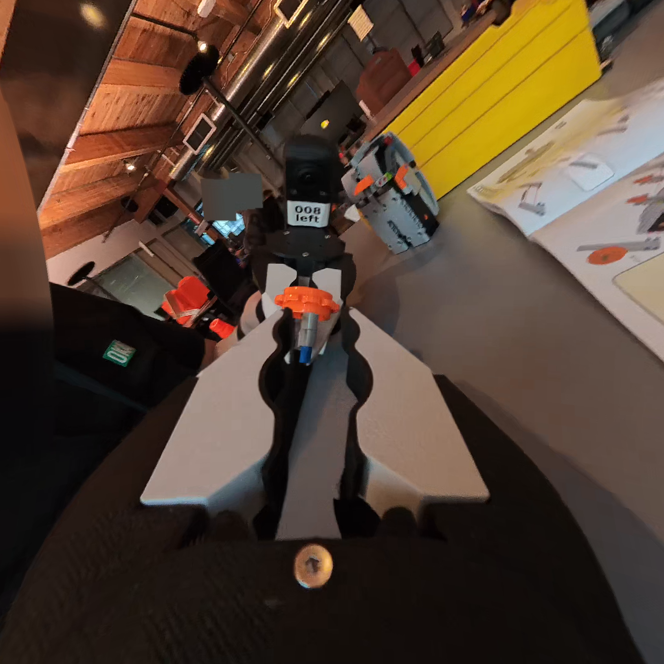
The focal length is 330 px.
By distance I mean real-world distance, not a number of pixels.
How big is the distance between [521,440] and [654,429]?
0.044m

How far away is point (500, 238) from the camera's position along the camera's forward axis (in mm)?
279

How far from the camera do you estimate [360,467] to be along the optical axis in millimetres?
71

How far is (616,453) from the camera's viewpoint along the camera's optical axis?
0.123 meters

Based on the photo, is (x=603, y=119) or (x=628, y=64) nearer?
(x=603, y=119)

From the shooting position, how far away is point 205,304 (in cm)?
287.6

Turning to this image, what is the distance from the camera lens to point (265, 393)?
0.296 ft

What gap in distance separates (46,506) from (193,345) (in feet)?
0.840

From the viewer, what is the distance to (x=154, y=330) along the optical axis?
1.406 feet

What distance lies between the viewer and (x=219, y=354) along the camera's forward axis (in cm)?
46.5

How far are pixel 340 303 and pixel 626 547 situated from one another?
0.195 metres

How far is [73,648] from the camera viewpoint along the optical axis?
40 mm

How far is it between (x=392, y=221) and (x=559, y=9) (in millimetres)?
239

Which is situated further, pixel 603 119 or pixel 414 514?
pixel 603 119

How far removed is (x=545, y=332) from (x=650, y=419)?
66 millimetres

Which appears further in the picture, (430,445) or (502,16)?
(502,16)

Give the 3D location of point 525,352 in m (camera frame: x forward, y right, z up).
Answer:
(0.181, 0.103, -0.011)

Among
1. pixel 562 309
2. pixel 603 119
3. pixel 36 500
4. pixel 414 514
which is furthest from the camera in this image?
pixel 603 119

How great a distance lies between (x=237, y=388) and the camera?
8.9 centimetres

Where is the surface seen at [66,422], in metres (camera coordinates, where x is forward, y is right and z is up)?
(0.271, -0.229, -0.078)

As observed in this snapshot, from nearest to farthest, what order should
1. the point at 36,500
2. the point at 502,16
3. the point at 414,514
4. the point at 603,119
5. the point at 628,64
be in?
the point at 414,514
the point at 36,500
the point at 603,119
the point at 628,64
the point at 502,16

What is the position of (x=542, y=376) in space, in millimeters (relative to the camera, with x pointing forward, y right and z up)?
(165, 103, -22)

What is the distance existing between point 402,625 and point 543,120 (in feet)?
1.646
